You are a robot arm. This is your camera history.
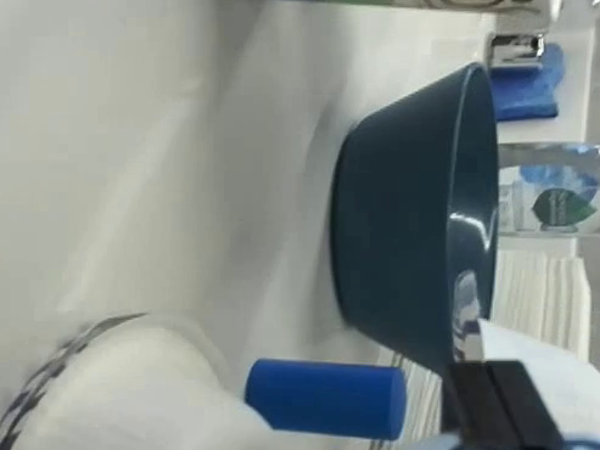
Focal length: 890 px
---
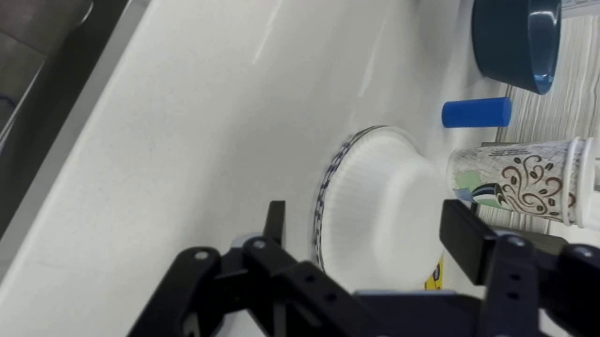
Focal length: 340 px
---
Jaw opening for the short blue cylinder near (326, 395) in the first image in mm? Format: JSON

{"estimate_mm": 28}

